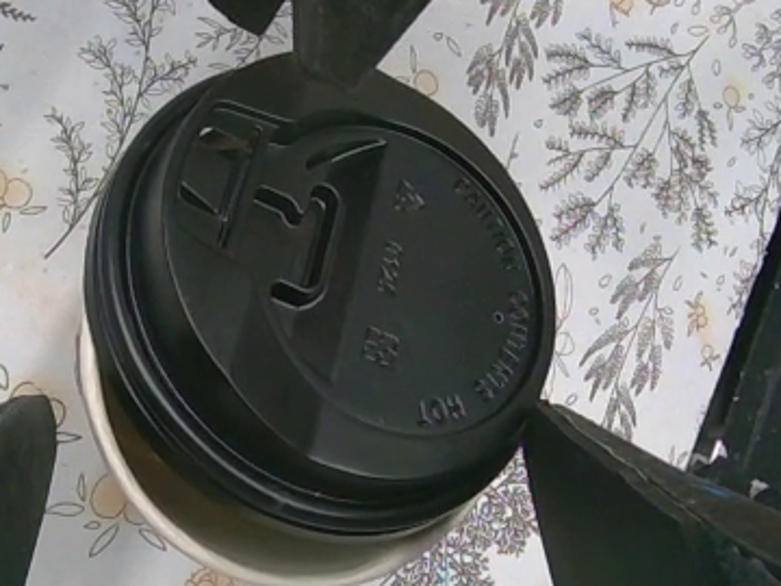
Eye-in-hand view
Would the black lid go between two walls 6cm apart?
no

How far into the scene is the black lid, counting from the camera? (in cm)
around 13.5cm

